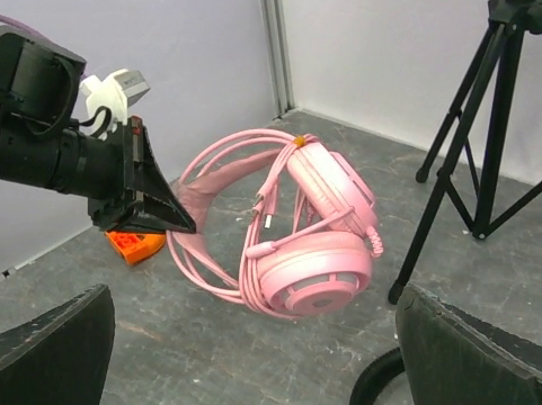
### Is the gap between the fingertips and the pink ear cup @ (317, 270) smaller than 50 cm? Reply YES or NO.
YES

